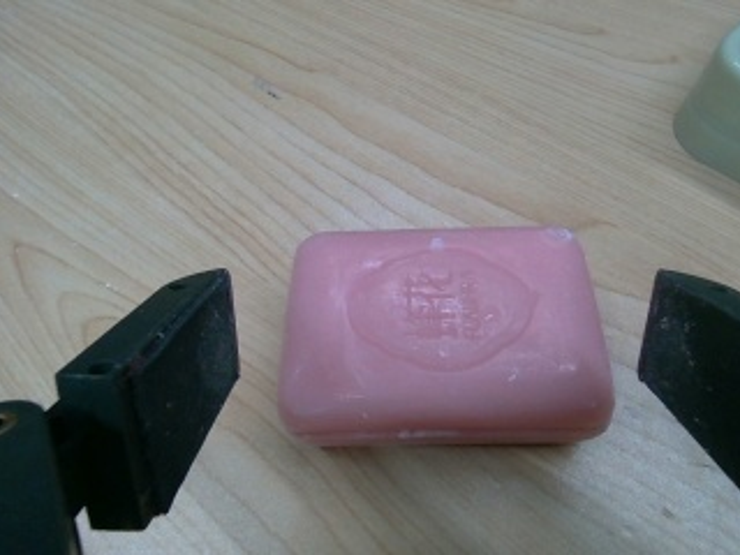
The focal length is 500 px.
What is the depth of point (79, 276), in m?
0.163
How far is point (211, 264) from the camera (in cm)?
16.3
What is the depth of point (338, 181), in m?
0.180
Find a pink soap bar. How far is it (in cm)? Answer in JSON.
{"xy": [442, 352], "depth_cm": 11.4}
